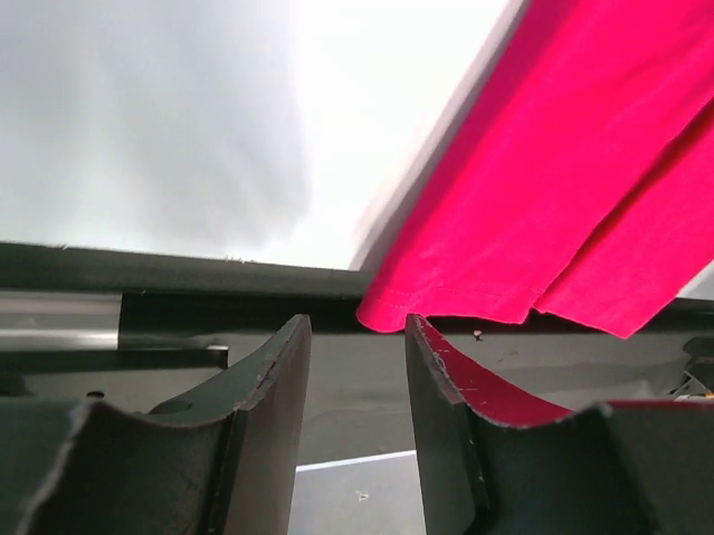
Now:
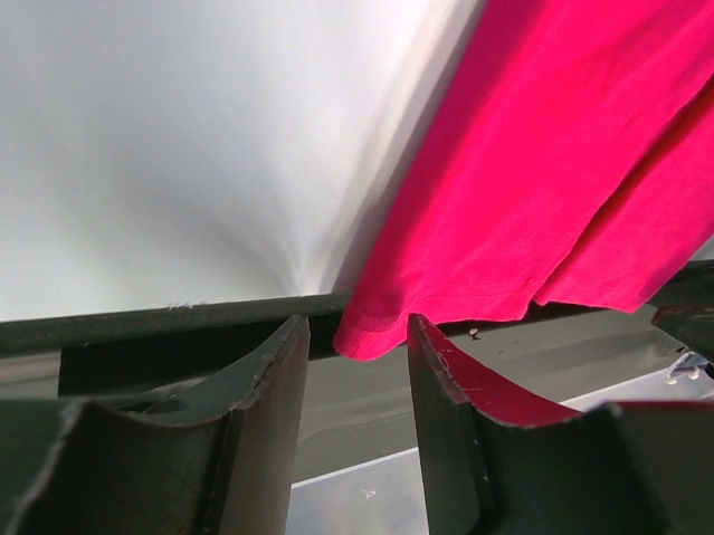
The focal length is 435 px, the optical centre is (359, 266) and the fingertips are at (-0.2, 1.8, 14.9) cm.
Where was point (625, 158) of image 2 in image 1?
[621, 181]
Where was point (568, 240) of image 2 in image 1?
[567, 253]
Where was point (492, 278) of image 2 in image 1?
[498, 279]
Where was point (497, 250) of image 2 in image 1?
[505, 252]
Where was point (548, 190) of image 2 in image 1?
[552, 202]
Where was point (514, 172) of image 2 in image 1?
[524, 180]
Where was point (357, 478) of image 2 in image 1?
[356, 474]
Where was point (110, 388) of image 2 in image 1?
[160, 330]
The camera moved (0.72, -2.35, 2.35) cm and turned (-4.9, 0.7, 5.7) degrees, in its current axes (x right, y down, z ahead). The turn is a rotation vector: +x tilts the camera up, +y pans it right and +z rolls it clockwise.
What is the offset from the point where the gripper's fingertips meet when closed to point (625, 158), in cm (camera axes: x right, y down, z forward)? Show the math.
Same point in image 1: (621, 181)
Lens distortion: small
Corrected for the turn = (621, 181) rotated by (4.9, -0.7, -5.7) degrees = (608, 116)
Shift in y = 116 − 158 = -42 px
Pixels from centre = 116 − 266 = -150 px
Depth = (focal length × move down − pixels from centre × move ahead) / shift = (435 × (-2.35) − (-150) × 2.35) / (-42) = (-1022.25 − (-352.5)) / (-42) = -669.75 / (-42) = 15.9 cm
Right of the camera = (x − centre x) × depth / focal length = (625 − 359) × 15.9 / 435 = 9.7 cm
Down from the camera = (y − centre y) × depth / focal length = (158 − 266) × 15.9 / 435 = -3.9 cm
From the fingertips = (right, down, depth) − fingertips = (9.7, -3.9, 15.9) − (-0.2, 1.8, 14.9) = (9.9, -5.7, 1.0) cm
Between the fingers? no
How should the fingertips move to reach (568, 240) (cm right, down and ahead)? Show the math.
Same point in image 1: (567, 253)
Lens distortion: small
Corrected for the turn = (567, 253) rotated by (4.9, -0.7, -5.7) degrees = (558, 195)
Shift in y = 195 − 240 = -45 px
Pixels from centre = 195 − 266 = -71 px
Depth = (focal length × move down − pixels from centre × move ahead) / shift = (435 × (-2.35) − (-71) × 2.35) / (-45) = (-1022.25 − (-166.85)) / (-45) = -855.4 / (-45) = 19.0 cm
Right of the camera = (x − centre x) × depth / focal length = (568 − 359) × 19.0 / 435 = 9.1 cm
Down from the camera = (y − centre y) × depth / focal length = (240 − 266) × 19.0 / 435 = -1.1 cm
From the fingertips = (right, down, depth) − fingertips = (9.1, -1.1, 19.0) − (-0.2, 1.8, 14.9) = (9.3, -2.9, 4.1) cm
Between the fingers? no
